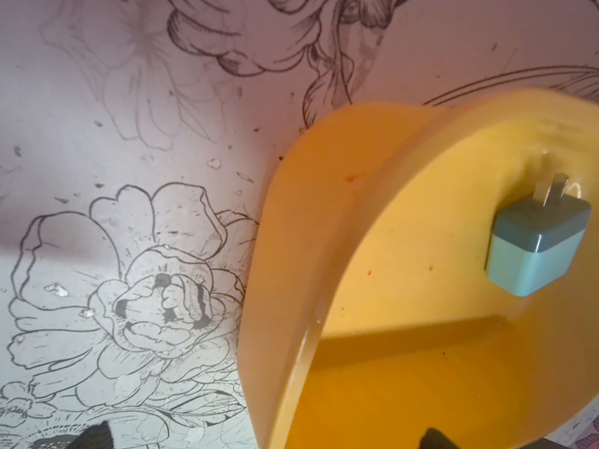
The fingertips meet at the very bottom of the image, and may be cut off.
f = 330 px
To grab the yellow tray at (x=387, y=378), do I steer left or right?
right
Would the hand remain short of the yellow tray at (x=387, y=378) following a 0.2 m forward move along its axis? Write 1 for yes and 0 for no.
0
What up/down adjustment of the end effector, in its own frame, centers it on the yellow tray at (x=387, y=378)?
down 0.068 m
